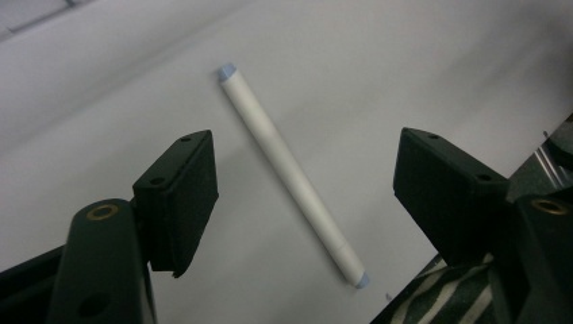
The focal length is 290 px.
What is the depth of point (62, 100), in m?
0.148
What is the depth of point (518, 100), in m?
0.227
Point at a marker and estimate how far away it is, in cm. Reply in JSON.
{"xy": [261, 127], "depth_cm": 16.6}
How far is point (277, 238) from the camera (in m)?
0.169
